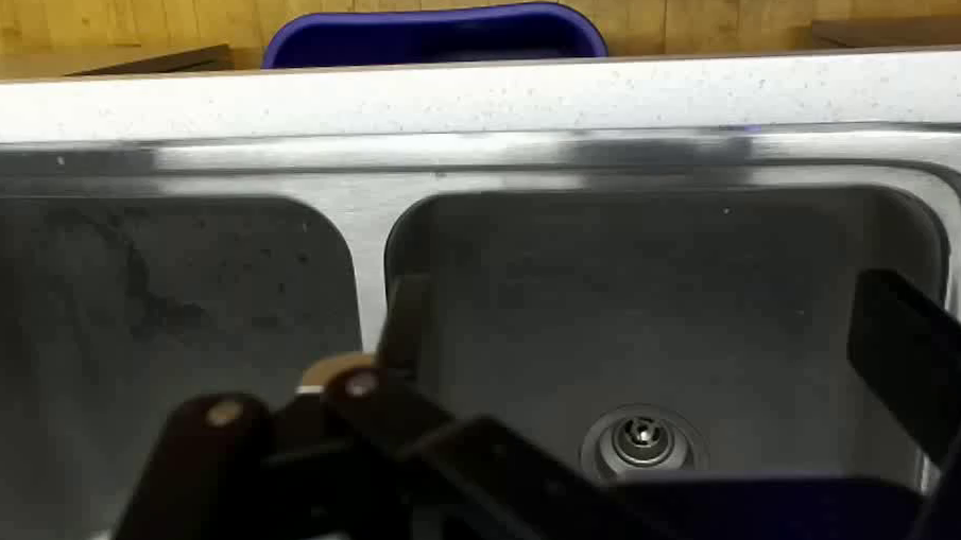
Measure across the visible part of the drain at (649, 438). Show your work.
Actual span: about 9.9 cm
Opposite edges: (581, 447), (696, 432)
Span in the image = sqrt((696 - 581)^2 + (447 - 432)^2) = 116 px
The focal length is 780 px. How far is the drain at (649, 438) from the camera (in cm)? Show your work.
Distance = focal length * actual span / span in the image = 780 * 9.9 / 116 = 66.6 cm
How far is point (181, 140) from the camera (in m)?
0.526
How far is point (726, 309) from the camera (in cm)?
62.3
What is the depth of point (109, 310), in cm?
69.7
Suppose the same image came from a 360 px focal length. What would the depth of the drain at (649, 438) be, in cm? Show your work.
Distance = focal length * actual span / span in the image = 360 * 9.9 / 116 = 30.7 cm
